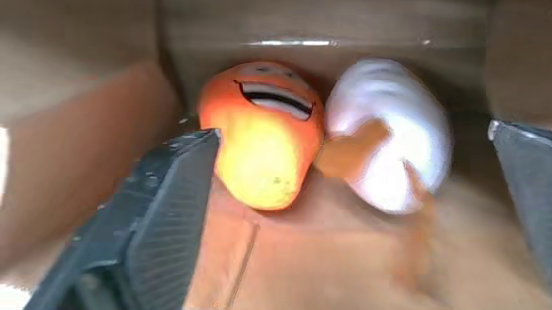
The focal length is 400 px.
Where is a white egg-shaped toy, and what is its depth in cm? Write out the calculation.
Position in the image: (377, 88)
Endpoints: (336, 85), (438, 186)
Span in pixels = sqrt((438 - 336)^2 + (186 - 85)^2) = 144 px
Real span: about 7.2 cm
Distance = focal length * real span / span in pixels = 400 * 7.2 / 144 = 20.0 cm
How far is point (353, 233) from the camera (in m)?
0.177
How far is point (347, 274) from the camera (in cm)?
16.1
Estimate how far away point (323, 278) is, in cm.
15.9
